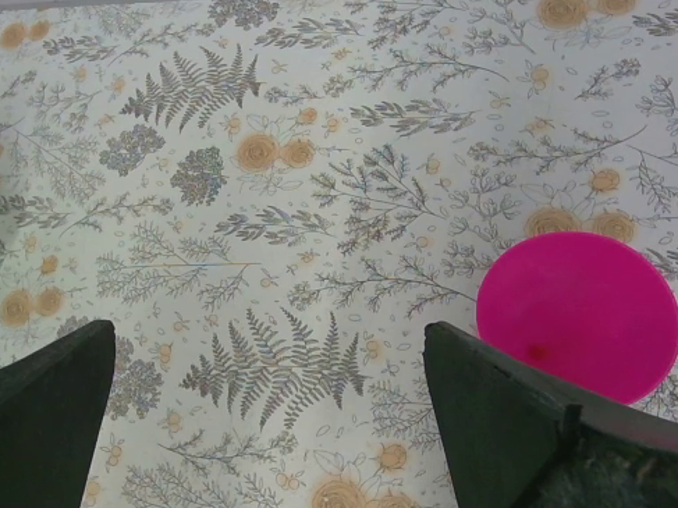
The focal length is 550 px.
[INFO] the pink bowl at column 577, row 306 lateral offset from the gripper axis (inches): right 5.6
[INFO] the pink bowl distance to camera (inches): 9.8
